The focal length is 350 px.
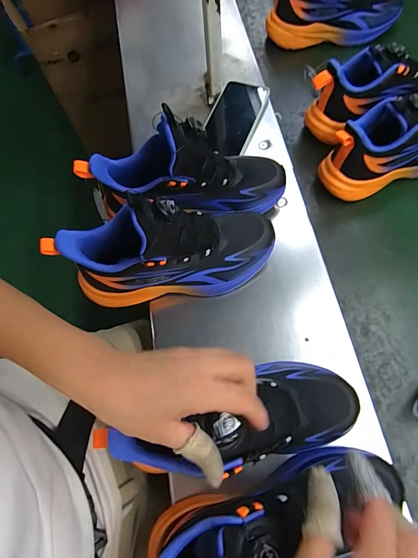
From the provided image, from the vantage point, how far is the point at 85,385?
23.5cm

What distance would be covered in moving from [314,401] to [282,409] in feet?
0.136

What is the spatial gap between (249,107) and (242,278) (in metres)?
0.298

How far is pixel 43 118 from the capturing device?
1897 mm

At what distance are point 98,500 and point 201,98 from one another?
589 mm

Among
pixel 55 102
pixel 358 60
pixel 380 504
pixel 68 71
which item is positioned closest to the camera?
pixel 380 504

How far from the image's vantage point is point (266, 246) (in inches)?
16.77

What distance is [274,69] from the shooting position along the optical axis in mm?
664

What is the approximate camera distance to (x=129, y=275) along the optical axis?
0.386 meters

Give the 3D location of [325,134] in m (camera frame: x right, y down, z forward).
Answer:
(0.182, -0.225, 0.542)

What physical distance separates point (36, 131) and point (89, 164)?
6.381 feet

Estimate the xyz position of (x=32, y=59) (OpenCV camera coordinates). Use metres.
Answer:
(-0.820, -1.019, 1.609)

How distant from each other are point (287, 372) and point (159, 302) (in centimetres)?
19.6

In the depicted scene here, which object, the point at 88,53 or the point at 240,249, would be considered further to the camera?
the point at 88,53

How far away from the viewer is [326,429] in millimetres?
336

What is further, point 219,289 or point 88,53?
point 88,53

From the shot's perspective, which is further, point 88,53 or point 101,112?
point 101,112

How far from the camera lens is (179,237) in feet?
1.183

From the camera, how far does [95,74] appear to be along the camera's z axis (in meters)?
1.136

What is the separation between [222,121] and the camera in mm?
550

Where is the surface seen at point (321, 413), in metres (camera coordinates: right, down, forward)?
(0.111, 0.133, 0.342)

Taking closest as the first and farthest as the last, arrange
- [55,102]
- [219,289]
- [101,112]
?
[219,289] < [101,112] < [55,102]

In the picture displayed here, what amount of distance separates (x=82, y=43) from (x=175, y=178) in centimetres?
93.8
